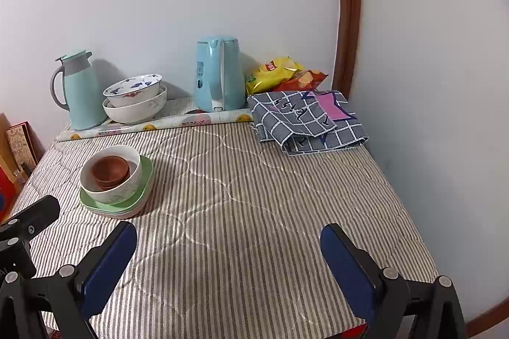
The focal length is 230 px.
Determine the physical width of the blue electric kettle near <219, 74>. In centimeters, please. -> 12.2cm
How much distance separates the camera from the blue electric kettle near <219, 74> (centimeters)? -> 48.8cm
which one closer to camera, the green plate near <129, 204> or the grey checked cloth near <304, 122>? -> the green plate
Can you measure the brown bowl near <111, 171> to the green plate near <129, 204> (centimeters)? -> 8.0cm
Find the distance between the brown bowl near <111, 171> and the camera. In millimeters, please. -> 375mm
